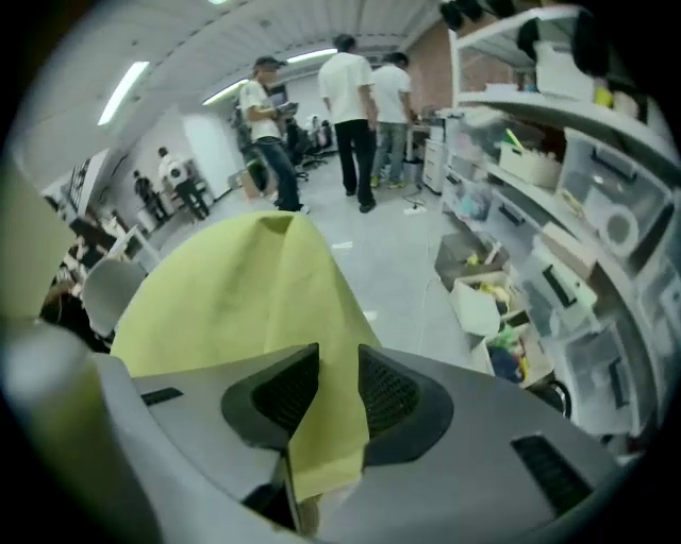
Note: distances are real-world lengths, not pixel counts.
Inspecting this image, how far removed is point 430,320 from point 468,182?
85.2 cm

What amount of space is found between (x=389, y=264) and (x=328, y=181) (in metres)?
2.009

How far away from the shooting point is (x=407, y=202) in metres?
1.559

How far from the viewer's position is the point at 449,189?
1.048 m

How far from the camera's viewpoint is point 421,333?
0.710m

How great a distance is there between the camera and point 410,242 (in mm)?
1139

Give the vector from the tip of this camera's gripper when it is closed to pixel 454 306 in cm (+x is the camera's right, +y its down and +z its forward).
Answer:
(60.0, 14.8, 61.8)

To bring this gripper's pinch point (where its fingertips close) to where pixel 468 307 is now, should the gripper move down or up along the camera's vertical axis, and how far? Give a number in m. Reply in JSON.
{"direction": "down", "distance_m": 0.131}

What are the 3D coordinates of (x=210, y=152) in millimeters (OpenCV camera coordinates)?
(-3228, -2864, 2801)

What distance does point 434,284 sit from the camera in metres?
0.875

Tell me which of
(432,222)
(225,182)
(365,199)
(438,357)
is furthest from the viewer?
(225,182)

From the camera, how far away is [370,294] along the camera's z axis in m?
0.908

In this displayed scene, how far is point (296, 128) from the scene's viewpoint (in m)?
2.039

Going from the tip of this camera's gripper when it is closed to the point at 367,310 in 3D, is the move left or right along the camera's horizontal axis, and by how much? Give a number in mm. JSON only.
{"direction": "right", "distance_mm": 152}

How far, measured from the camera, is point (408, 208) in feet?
4.809

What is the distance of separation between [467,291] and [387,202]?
1281mm

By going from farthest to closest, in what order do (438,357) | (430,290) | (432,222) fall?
(432,222)
(430,290)
(438,357)

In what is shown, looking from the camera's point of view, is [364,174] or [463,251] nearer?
[463,251]

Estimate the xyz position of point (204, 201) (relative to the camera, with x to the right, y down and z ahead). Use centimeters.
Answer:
(-308.4, -151.6, 286.0)

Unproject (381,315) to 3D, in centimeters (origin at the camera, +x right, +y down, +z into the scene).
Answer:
(21.4, 24.8, 81.5)

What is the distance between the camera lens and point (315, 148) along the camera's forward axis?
3094 millimetres

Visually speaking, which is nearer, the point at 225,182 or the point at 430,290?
the point at 430,290

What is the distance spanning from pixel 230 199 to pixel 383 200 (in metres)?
3.373

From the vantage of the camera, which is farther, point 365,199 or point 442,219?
point 365,199

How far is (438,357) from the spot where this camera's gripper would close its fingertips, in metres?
0.772

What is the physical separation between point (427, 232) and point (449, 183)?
1.404ft

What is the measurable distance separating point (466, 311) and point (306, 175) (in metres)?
3.141
